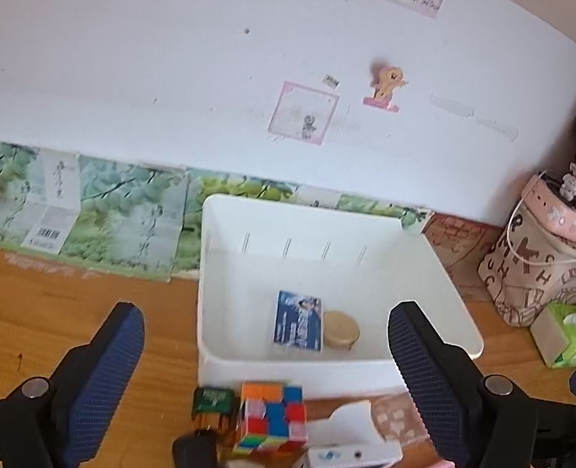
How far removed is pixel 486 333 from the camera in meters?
0.533

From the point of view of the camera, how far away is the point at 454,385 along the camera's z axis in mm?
78

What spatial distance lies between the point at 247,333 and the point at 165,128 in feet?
0.877

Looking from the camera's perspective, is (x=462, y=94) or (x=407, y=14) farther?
(x=462, y=94)

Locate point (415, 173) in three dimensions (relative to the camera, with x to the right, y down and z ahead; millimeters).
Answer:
(183, -84, 528)

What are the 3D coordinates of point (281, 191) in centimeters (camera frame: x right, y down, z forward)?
(-0.9, -5.7, 52.1)

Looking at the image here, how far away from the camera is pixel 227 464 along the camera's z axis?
0.934 feet

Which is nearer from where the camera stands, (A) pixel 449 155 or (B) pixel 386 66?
(B) pixel 386 66

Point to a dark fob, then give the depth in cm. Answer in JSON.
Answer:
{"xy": [195, 463], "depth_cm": 27.7}

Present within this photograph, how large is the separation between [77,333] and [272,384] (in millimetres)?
215

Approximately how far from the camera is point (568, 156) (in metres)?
0.537

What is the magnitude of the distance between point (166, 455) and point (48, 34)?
18.73 inches

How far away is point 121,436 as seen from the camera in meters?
0.294

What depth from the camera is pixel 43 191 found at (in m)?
0.480

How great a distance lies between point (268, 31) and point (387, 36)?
0.467 feet

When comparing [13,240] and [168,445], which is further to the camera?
[13,240]

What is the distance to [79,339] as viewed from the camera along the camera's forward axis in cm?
35.8

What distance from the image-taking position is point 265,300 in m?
0.482

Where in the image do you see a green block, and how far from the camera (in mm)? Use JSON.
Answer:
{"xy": [212, 401], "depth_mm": 316}
